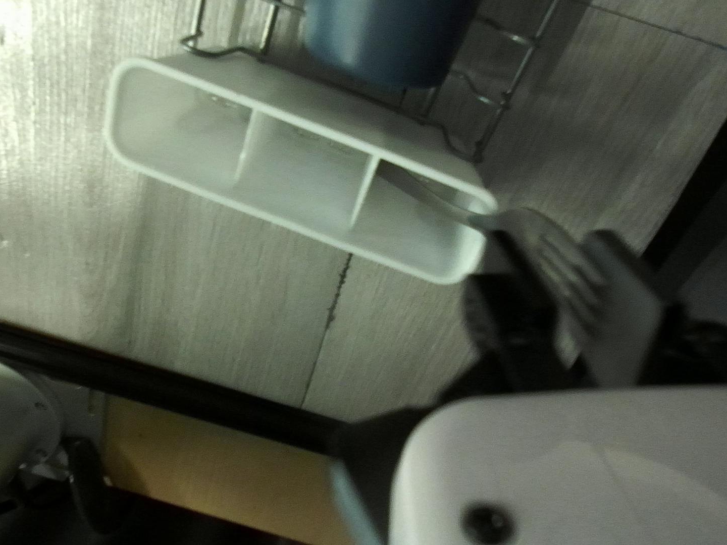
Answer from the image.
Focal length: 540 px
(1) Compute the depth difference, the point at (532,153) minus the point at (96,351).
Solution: About -98mm.
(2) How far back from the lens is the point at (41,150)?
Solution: About 324mm.
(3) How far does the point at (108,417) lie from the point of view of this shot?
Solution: About 432mm.
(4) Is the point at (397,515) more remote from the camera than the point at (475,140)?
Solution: No.
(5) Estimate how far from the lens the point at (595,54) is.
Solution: About 276mm.
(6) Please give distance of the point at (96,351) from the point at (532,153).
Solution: About 333mm.
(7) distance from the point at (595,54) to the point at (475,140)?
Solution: About 69mm.
